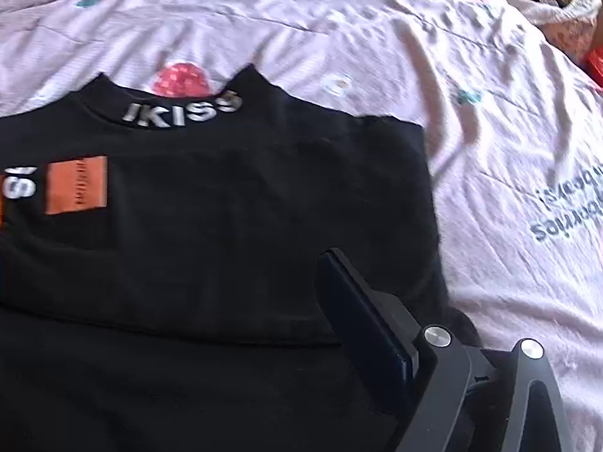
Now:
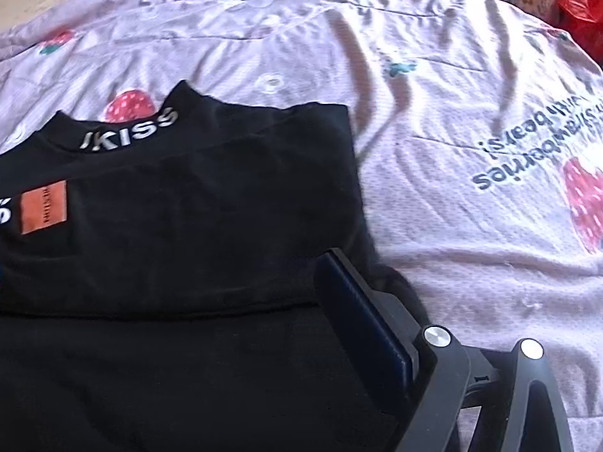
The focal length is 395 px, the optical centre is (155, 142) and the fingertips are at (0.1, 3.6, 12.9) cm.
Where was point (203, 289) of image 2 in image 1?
[266, 313]
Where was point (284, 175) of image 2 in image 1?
[358, 192]
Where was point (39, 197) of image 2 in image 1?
[72, 172]
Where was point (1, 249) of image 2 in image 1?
[19, 229]
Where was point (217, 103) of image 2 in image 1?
[285, 96]
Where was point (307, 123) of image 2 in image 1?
[383, 138]
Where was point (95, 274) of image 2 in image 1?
[137, 277]
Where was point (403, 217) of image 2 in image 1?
[468, 257]
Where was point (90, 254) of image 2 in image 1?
[131, 252]
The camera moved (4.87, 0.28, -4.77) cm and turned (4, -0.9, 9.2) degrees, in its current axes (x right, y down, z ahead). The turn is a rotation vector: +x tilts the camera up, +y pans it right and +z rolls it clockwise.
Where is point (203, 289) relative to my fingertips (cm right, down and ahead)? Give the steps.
Match in image 1: (266, 313)
Lens distortion: too large to triangulate
Depth by eye: about 23.4 cm
Right of the camera: about 3.0 cm
Down from the camera: about 9.2 cm
Offset = (right, down, depth) - fingertips = (3.0, 9.2, 23.4) - (0.1, 3.6, 12.9) = (2.9, 5.6, 10.5) cm
Between the fingers? no
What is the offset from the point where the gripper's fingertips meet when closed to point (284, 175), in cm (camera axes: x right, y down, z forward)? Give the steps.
Match in image 1: (358, 192)
Lens distortion: too large to triangulate
Depth by eye: about 27.5 cm
Right of the camera: about 9.4 cm
Down from the camera: about 2.4 cm
Offset = (right, down, depth) - fingertips = (9.4, 2.4, 27.5) - (0.1, 3.6, 12.9) = (9.3, -1.2, 14.6) cm
Between the fingers? no
